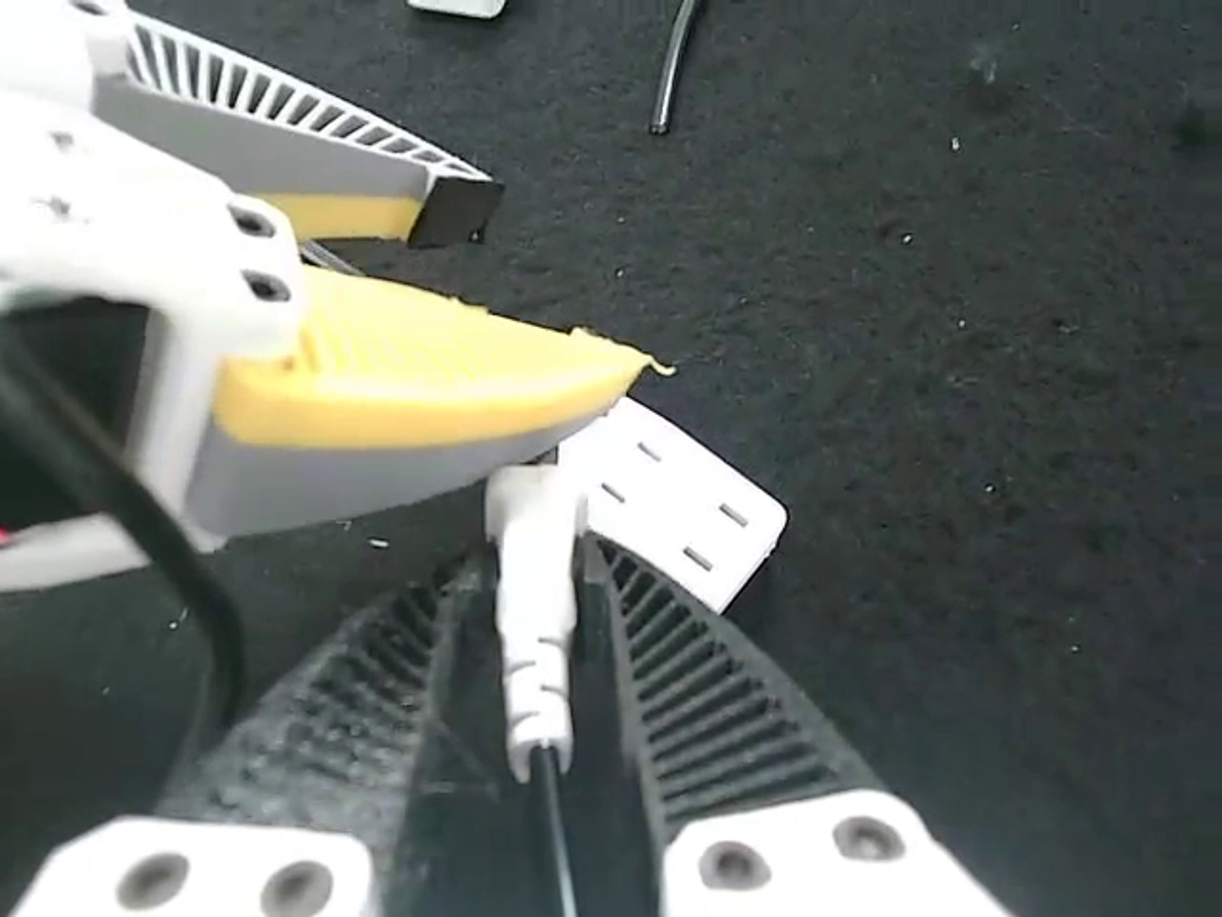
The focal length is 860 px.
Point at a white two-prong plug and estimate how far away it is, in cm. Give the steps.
Location: (531, 612)
Edge pixels: (497, 623), (575, 623)
Span in pixels = 575 − 497 = 78 px
Physical span ≈ 1.1 cm
Depth = focal length × physical span ÷ span in pixels = 860 × 1.1 ÷ 78 = 12.1 cm
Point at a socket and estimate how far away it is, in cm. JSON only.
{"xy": [678, 501], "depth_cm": 17.3}
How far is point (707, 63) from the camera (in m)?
0.26
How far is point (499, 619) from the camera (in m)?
0.12
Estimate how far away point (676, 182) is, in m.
0.24
